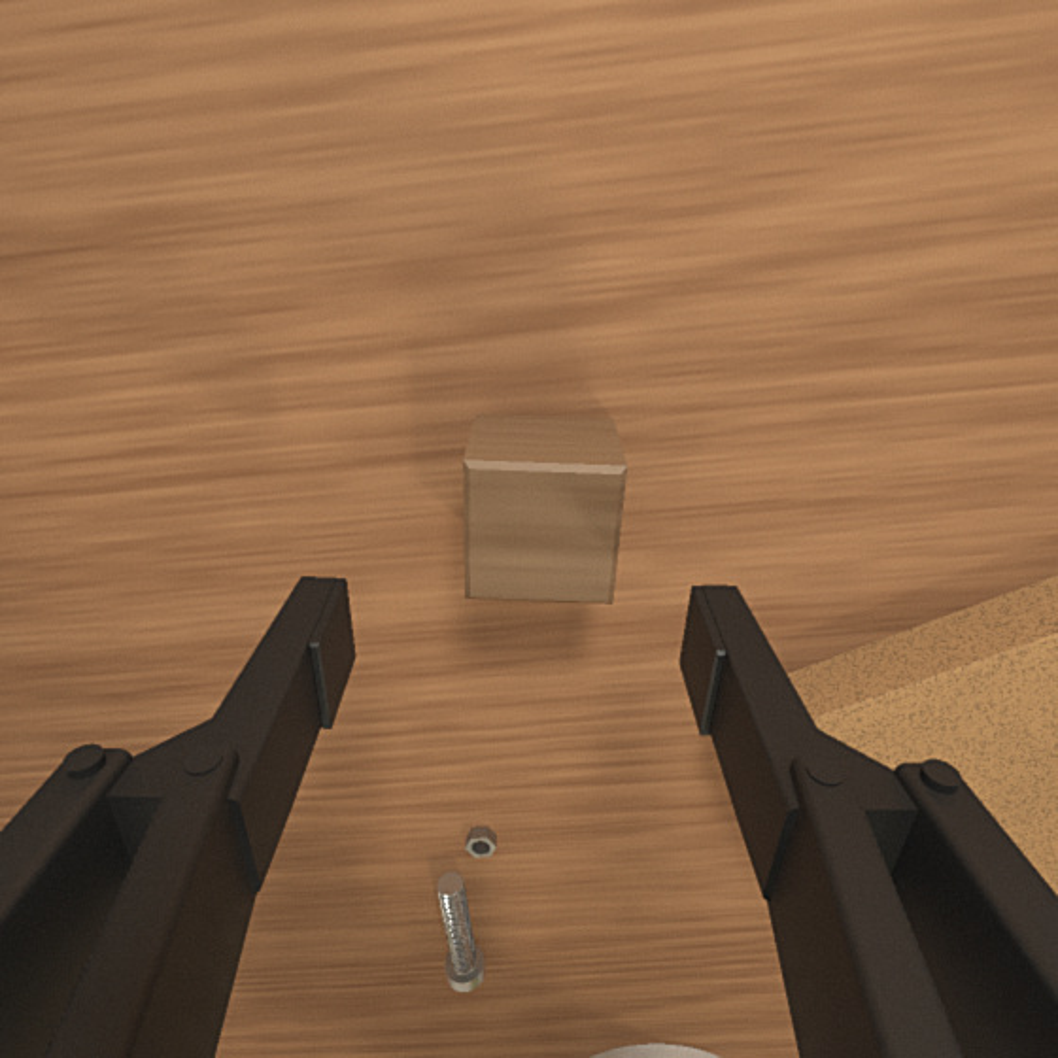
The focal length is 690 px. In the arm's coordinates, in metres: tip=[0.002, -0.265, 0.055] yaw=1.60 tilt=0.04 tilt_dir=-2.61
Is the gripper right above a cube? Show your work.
Cube: at (543, 509)
Going straight down, the gripper lands at: (521, 563)
Error right in the picture ≈ 0.005 m
Error up in the picture ≈ 0.014 m
Picture right, in the arm's axes = (cos(yaw), sin(yaw)) = (cos(1.60), sin(1.60)) = (-0.029, 1.000)
Picture up, in the arm's axes = (-sin(yaw), cos(yaw)) = (-1.000, -0.029)
Move = error right * picture right + error up * picture up = 0.005 * (-0.029, 1.000) + 0.014 * (-1.000, -0.029) = (-0.014, 0.005) m
New position = tip + move = (0.002, -0.265) + (-0.014, 0.005) = (-0.012, -0.260) m
Distance to move = sqrt((-0.014)^2 + 0.005^2) = 0.015 m
Lined up (within 0.02 m)? 0.015 < 0.02, so yes
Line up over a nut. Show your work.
Nut: at (480, 847)
Going straight down, the gripper lands at: (521, 563)
Error right in the picture ≈ -0.013 m
Error up in the picture ≈ -0.135 m
Picture right, in the arm's axes = (cos(yaw), sin(yaw)) = (cos(1.60), sin(1.60)) = (-0.029, 1.000)
Picture up, in the arm's axes = (-sin(yaw), cos(yaw)) = (-1.000, -0.029)
Move = error right * picture right + error up * picture up = -0.013 * (-0.029, 1.000) + (-0.135) * (-1.000, -0.029) = (0.135, -0.009) m
New position = tip + move = (0.002, -0.265) + (0.135, -0.009) = (0.137, -0.274) m
Distance to move = sqrt(0.135^2 + (-0.009)^2) = 0.135 m
Lined up before moving (within 0.02 m)? 0.135 >= 0.02, so no
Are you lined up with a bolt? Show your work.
Bolt: at (458, 926)
Going straight down, the gripper lands at: (521, 563)
Error right in the picture ≈ -0.021 m
Error up in the picture ≈ -0.165 m
Picture right, in the arm's axes = (cos(yaw), sin(yaw)) = (cos(1.60), sin(1.60)) = (-0.029, 1.000)
Picture up, in the arm's axes = (-sin(yaw), cos(yaw)) = (-1.000, -0.029)
Move = error right * picture right + error up * picture up = -0.021 * (-0.029, 1.000) + (-0.165) * (-1.000, -0.029) = (0.166, -0.016) m
New position = tip + move = (0.002, -0.265) + (0.166, -0.016) = (0.168, -0.281) m
Distance to move = sqrt(0.166^2 + (-0.016)^2) = 0.167 m
Lined up (within 0.02 m)? 0.167 >= 0.02, so no
